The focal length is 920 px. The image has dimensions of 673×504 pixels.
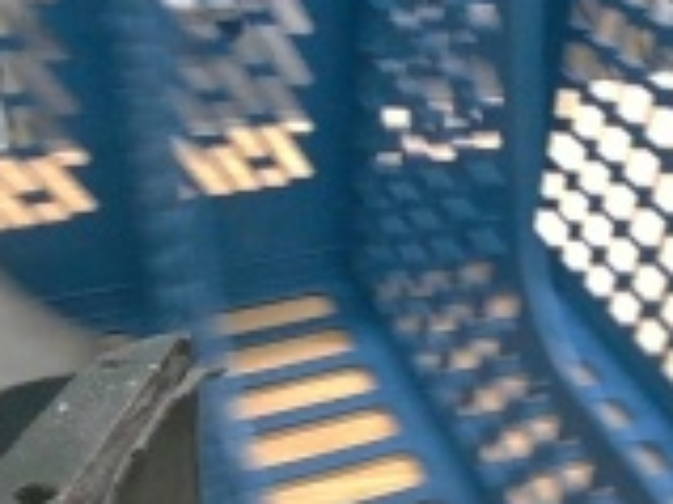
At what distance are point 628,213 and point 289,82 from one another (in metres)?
0.13

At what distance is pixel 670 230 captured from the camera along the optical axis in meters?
0.31

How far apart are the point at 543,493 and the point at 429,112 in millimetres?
116

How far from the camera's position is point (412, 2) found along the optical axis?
27.9cm

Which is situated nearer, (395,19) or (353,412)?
(395,19)

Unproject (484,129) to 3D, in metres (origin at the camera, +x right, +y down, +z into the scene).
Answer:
(0.039, -0.032, 0.244)

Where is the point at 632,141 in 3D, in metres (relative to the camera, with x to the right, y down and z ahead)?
(0.103, -0.038, 0.320)

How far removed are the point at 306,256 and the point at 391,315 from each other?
5.3cm

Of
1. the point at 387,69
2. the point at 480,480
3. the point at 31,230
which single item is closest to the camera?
the point at 480,480

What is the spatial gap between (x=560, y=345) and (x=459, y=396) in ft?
0.22

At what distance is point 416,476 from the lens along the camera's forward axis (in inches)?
11.97

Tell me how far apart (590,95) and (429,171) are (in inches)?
3.57

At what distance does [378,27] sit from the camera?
0.31 metres

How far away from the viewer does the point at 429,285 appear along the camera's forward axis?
30.1 centimetres

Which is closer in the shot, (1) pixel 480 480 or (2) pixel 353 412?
(1) pixel 480 480

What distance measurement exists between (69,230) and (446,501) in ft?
0.54

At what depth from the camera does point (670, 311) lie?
31.1 cm

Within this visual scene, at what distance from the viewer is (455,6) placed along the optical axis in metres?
0.25

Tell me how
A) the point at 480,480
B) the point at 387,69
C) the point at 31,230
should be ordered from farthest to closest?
the point at 31,230 > the point at 387,69 > the point at 480,480

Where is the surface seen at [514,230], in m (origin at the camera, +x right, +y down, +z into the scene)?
(0.046, -0.005, 0.236)

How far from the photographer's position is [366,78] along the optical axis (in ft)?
1.07

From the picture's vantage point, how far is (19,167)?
32.1cm

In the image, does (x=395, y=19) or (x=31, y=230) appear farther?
(x=31, y=230)
